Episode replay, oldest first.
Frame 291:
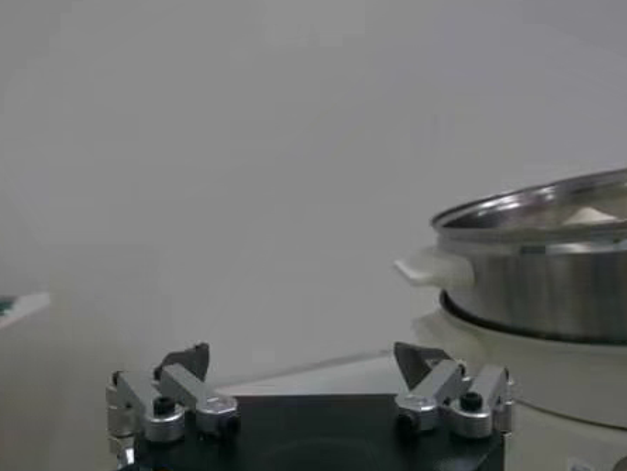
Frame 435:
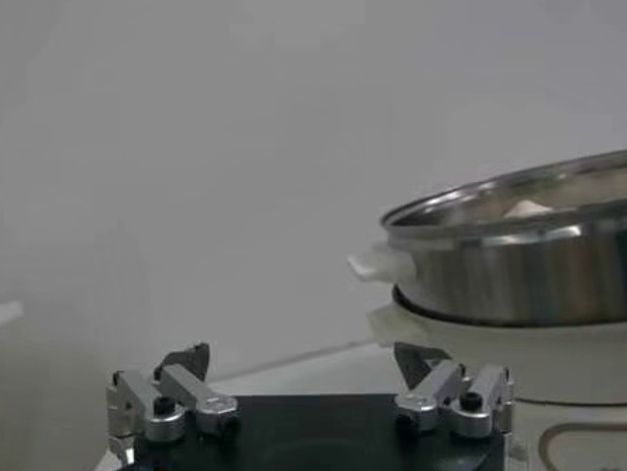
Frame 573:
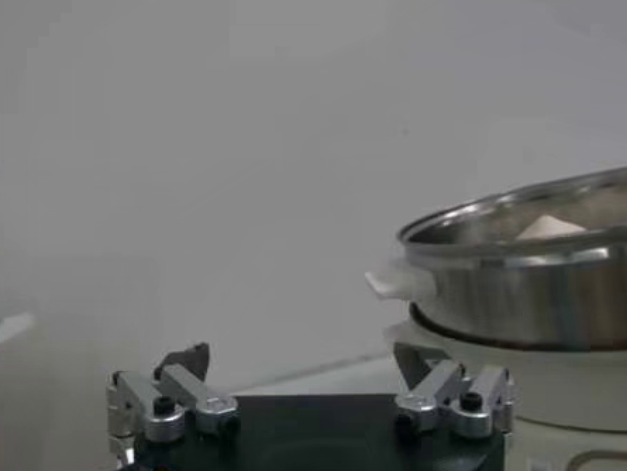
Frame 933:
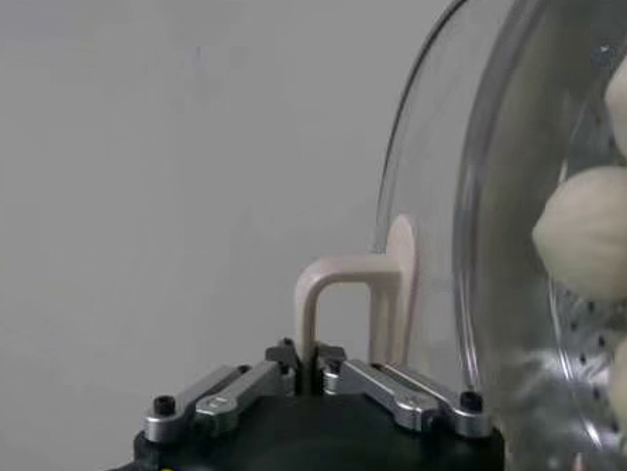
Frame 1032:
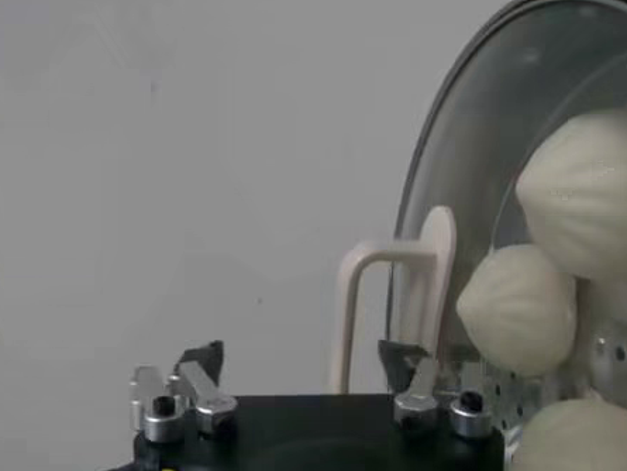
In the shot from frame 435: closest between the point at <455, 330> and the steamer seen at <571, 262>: steamer seen at <571, 262>
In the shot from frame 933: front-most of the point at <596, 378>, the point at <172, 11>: point at <596, 378>
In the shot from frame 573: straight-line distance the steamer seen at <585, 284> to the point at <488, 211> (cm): 24.0
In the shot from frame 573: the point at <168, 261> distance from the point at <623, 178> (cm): 58.9
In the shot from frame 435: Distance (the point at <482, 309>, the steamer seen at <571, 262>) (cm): 6.5
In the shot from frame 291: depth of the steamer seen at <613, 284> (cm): 28.0
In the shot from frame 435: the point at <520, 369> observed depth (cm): 33.4
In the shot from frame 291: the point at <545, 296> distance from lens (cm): 30.5
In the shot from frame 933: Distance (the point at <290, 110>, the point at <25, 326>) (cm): 40.3
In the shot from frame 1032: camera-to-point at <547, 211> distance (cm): 21.8
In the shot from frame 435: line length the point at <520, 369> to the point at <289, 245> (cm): 43.2
